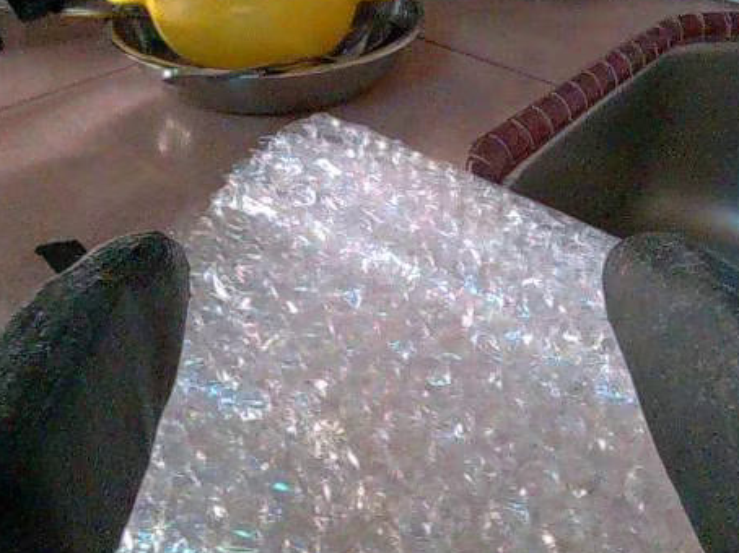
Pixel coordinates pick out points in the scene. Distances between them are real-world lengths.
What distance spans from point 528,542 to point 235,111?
242 millimetres

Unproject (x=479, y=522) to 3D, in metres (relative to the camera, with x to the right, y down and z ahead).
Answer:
(0.022, 0.049, 0.134)

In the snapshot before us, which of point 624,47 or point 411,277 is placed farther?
point 624,47

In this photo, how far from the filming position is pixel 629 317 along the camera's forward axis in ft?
0.311

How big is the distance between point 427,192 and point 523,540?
0.344 ft

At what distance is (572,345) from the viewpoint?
0.158 m

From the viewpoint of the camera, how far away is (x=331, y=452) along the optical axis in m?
0.148

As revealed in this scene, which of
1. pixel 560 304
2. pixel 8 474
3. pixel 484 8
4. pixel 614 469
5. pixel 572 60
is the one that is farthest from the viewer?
pixel 484 8

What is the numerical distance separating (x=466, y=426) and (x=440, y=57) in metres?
0.267

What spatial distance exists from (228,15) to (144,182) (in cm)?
8.4

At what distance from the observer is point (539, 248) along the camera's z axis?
0.180 meters

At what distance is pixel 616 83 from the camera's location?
364 millimetres

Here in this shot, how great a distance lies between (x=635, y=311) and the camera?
0.093 meters

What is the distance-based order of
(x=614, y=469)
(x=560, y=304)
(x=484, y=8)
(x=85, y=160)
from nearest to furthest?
(x=614, y=469)
(x=560, y=304)
(x=85, y=160)
(x=484, y=8)

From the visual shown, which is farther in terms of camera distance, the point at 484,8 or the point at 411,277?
the point at 484,8

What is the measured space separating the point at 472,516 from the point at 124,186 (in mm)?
198

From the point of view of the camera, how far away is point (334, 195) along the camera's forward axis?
8.05 inches

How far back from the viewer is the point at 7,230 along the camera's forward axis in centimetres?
24.5

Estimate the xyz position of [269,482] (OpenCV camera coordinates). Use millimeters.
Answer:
(-22, 44, 145)

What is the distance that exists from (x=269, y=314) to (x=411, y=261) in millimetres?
42

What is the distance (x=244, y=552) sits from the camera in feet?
0.445

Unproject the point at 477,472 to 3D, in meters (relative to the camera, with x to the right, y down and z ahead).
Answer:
(0.023, 0.041, 0.141)
